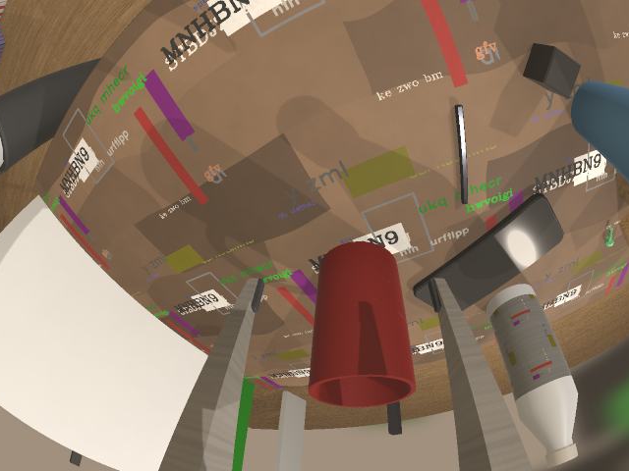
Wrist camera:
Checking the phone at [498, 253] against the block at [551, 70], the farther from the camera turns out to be the phone.
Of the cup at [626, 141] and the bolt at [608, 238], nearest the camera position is the cup.
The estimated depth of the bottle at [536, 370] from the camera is 16.8 centimeters.
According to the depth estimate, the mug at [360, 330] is 15.6 centimeters from the camera.
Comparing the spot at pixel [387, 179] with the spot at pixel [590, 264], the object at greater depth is the spot at pixel [590, 264].
